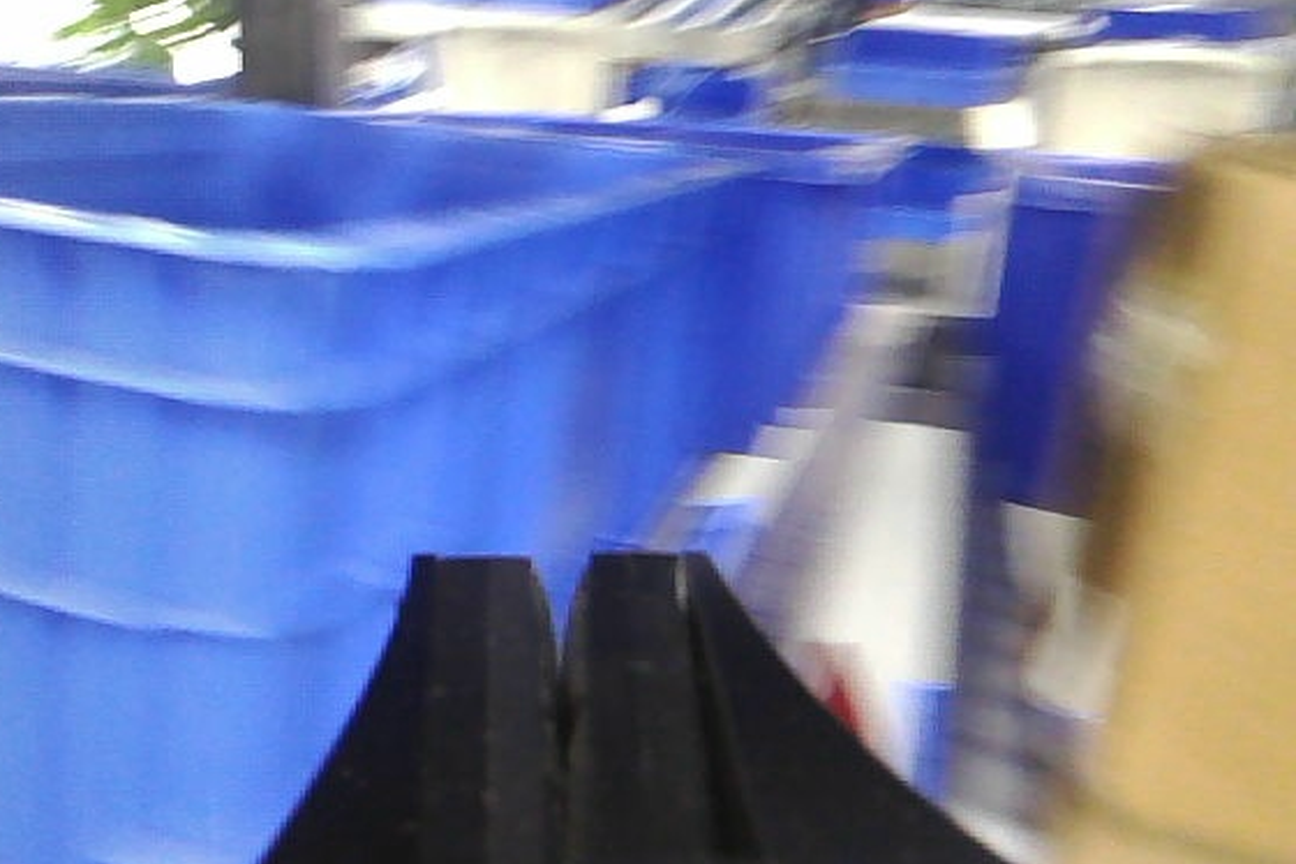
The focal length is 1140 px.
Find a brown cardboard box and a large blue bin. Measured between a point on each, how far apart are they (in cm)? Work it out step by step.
Brown cardboard box: pixel (1190, 763), depth ≈ 29.2 cm
Large blue bin: pixel (169, 366), depth ≈ 21.5 cm
Offset in the image plane ≈ 25.7 cm
Depth offset = 29.2 − 21.5 = 7.7 cm
Straight-line distance = √(offset in the image plane² + depth offset²) = √(25.7² + 7.7²) = 26.8 cm
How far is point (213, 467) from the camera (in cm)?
22.0
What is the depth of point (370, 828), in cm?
7.7
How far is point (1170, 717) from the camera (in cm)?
29.2
